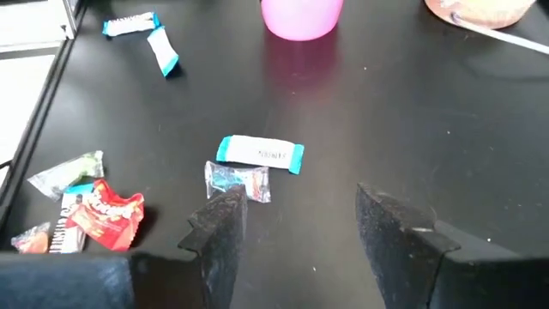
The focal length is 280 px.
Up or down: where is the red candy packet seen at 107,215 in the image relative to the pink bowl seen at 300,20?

down

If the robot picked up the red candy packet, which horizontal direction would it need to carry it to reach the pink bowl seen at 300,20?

right

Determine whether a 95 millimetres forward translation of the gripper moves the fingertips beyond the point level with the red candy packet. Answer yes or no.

no

